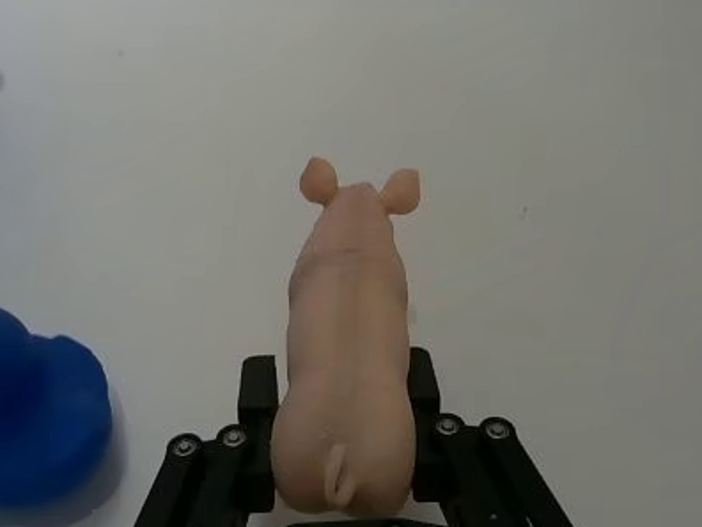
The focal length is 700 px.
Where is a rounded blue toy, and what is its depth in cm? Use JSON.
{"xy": [13, 423], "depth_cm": 16.0}
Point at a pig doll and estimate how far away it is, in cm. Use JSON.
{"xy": [344, 444], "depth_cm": 14.1}
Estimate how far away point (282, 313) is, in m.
0.224
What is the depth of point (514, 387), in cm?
20.7
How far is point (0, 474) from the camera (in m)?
0.158
